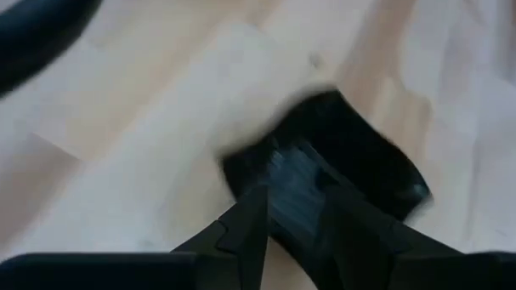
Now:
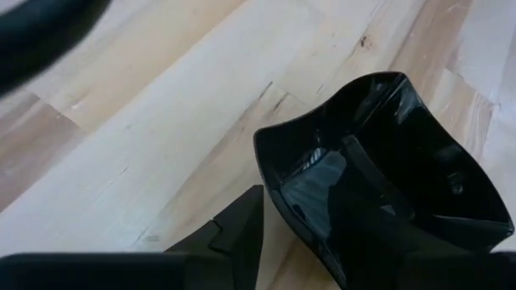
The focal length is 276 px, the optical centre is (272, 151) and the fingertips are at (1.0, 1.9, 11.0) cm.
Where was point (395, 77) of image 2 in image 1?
[333, 96]
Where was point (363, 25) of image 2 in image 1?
[315, 42]
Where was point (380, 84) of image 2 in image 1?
[321, 101]
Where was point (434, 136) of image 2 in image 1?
[371, 138]
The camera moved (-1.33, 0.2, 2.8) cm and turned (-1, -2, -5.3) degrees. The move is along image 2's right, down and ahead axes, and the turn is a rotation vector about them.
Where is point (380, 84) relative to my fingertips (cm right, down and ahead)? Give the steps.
In image 1: (321, 101)
Lens distortion: small
Corrected for the turn = (321, 101) rotated by (1, 2, 5.3) degrees = (336, 101)
Parallax in x = 336 - 380 = -44 px
Pixels from centre = 336 - 272 = 64 px
Depth = (focal length * move right - pixels from centre * move ahead) / parallax = (276 * (-1.33) - 64 * 2.8) / (-44) = (-367.08 - 179.2) / (-44) = -546.28 / (-44) = 12.4 cm
Right of the camera = (x - centre x) * depth / focal length = (380 - 272) * 12.4 / 276 = 4.9 cm
Down from the camera = (y - centre y) * depth / focal length = (84 - 151) * 12.4 / 276 = -3.0 cm
From the fingertips = (right, down, depth) - fingertips = (4.9, -3.0, 12.4) - (1.0, 1.9, 11.0) = (3.9, -4.9, 1.4) cm
Between the fingers? no
